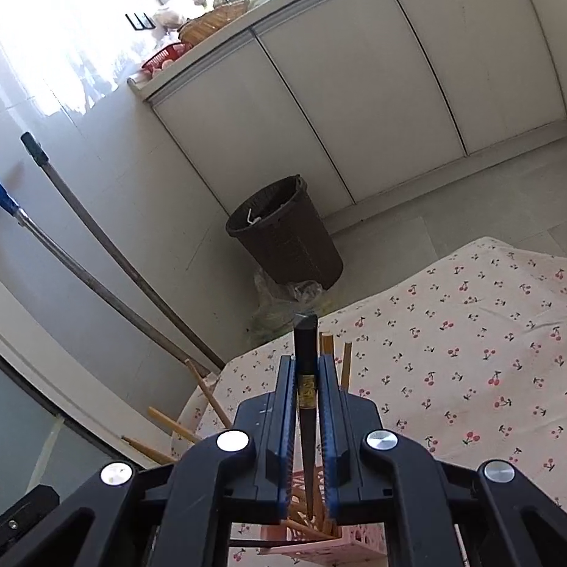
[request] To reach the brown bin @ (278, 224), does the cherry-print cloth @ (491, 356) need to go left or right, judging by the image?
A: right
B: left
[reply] B
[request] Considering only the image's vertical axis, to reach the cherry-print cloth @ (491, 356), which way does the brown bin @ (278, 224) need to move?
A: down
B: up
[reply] A
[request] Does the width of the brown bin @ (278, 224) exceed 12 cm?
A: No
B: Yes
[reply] B
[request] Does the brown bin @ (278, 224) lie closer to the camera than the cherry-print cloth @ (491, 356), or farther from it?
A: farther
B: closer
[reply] A
